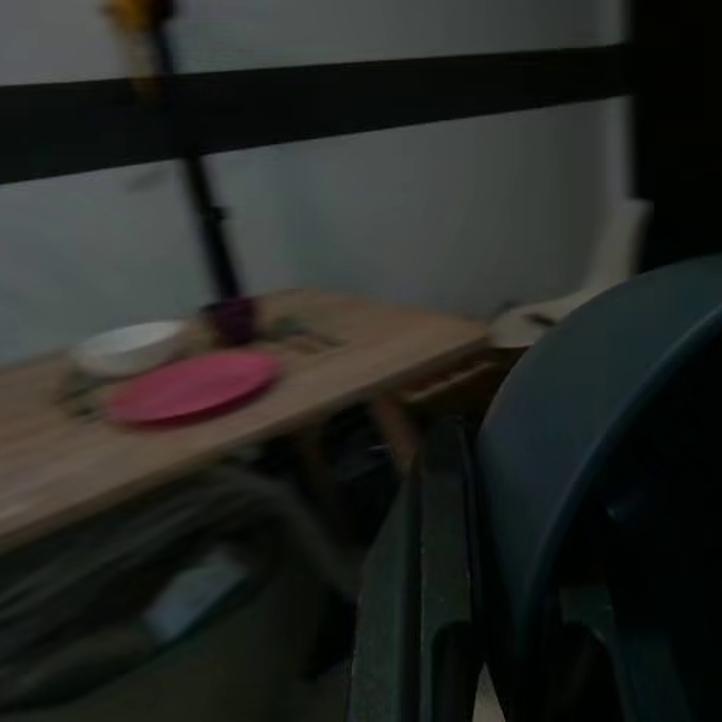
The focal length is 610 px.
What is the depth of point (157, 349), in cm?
86.1
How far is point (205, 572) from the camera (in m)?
0.879
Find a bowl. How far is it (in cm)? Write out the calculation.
Location: (131, 349)
Edge pixels: (77, 363), (184, 337)
Size in the image = sqrt((184 - 77)**2 + (363 - 337)**2) = 110 px
Physical size ~ 16.4 cm
Distance from the camera = focal length * physical size / size in the image = 610 * 16.4 / 110 = 90.9 cm
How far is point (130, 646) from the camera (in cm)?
81.0
